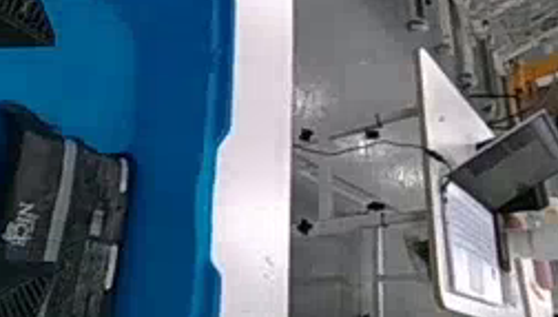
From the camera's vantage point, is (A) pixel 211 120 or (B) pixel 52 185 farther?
(A) pixel 211 120

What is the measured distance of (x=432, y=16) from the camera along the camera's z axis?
392.0 cm

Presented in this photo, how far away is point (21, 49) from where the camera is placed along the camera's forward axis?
0.265 meters

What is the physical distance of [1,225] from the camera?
217mm

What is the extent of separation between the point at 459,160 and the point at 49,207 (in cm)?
114.8

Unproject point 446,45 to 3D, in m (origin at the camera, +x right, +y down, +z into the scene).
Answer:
(1.297, -0.890, 3.939)

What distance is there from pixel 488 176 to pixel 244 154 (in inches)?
34.72

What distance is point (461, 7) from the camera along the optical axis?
4403 mm

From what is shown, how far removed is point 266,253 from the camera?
17.29 inches

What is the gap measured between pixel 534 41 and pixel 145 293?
5508 mm

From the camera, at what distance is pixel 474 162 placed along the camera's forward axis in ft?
3.541

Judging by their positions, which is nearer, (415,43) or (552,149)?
(552,149)

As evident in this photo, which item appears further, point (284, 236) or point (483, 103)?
point (483, 103)

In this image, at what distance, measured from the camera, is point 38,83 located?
0.271 meters

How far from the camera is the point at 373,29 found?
2.922m

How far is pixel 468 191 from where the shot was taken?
1.190m

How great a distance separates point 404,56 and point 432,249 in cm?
249.5

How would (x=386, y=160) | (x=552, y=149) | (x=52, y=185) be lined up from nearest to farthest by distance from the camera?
(x=52, y=185) → (x=552, y=149) → (x=386, y=160)

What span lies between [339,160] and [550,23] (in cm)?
352.5

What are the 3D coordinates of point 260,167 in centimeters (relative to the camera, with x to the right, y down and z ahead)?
(-1.9, 0.8, 45.4)

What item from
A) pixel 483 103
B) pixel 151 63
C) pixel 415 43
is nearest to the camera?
pixel 151 63

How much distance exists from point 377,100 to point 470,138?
1.460m

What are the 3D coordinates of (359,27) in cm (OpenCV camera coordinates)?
(44.6, -73.7, 276.7)
